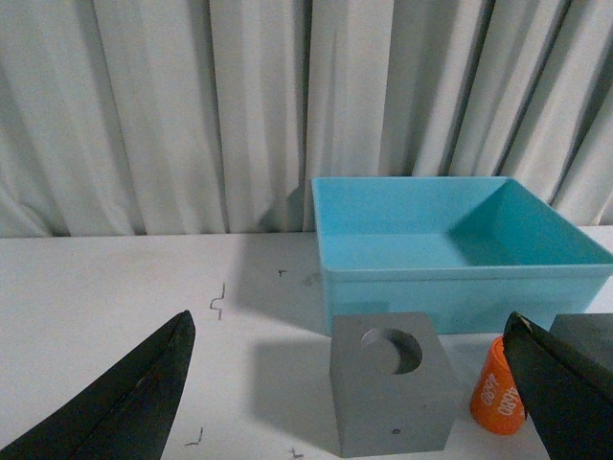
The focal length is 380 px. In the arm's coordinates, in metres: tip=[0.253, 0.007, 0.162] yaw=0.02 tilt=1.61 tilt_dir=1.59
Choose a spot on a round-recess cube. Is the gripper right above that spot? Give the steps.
Round-recess cube: at (393, 393)
Spot straight below the gripper: below the image
Error right in the image ≈ 0.061 m
Error up in the image ≈ 0.114 m
Image right, in the arm's axes = (cos(yaw), sin(yaw)) = (cos(0.02), sin(0.02)) = (1.000, 0.020)
Image up, in the arm's axes = (-sin(yaw), cos(yaw)) = (-0.020, 1.000)
Move = error right × image right + error up × image up = 0.061 × (1.000, 0.020) + 0.114 × (-0.020, 1.000) = (0.059, 0.115) m
Target = tip + move = (0.253, 0.007) + (0.059, 0.115) = (0.312, 0.122) m
Distance to move = √(0.059² + 0.115²) = 0.129 m
Lined up (within 0.02 m)? 0.129 ≥ 0.02, so no
